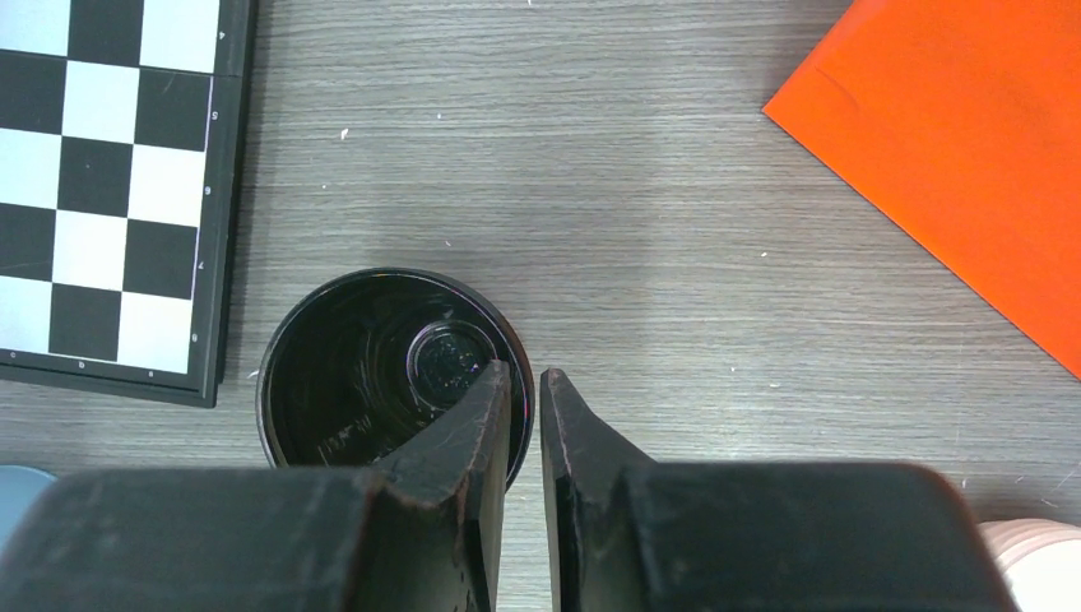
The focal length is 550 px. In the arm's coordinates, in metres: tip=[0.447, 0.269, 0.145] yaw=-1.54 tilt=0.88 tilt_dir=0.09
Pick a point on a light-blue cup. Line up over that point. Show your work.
Light-blue cup: at (24, 481)
Spot straight below the gripper: (544, 350)
Error right in the picture ≈ -0.269 m
Error up in the picture ≈ -0.069 m
Picture right, in the arm's axes = (cos(yaw), sin(yaw)) = (cos(-1.54), sin(-1.54)) = (0.031, -1.000)
Picture up, in the arm's axes = (-sin(yaw), cos(yaw)) = (1.000, 0.031)
Move = error right × picture right + error up × picture up = -0.269 × (0.031, -1.000) + (-0.069) × (1.000, 0.031) = (-0.077, 0.267) m
Goal = tip + move = (0.447, 0.269) + (-0.077, 0.267) = (0.370, 0.536) m
Distance to move = √((-0.077)² + 0.267²) = 0.278 m
Lined up already (within 0.02 m)? 0.278 ≥ 0.02, so no
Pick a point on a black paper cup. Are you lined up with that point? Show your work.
Black paper cup: at (388, 341)
Spot straight below the gripper: (544, 350)
Error right in the picture ≈ -0.064 m
Error up in the picture ≈ 0.007 m
Picture right, in the arm's axes = (cos(yaw), sin(yaw)) = (cos(-1.54), sin(-1.54)) = (0.031, -1.000)
Picture up, in the arm's axes = (-sin(yaw), cos(yaw)) = (1.000, 0.031)
Move = error right × picture right + error up × picture up = -0.064 × (0.031, -1.000) + 0.007 × (1.000, 0.031) = (0.005, 0.064) m
Goal = tip + move = (0.447, 0.269) + (0.005, 0.064) = (0.452, 0.333) m
Distance to move = √(0.005² + 0.064²) = 0.064 m
Lined up (within 0.02 m)? 0.064 ≥ 0.02, so no
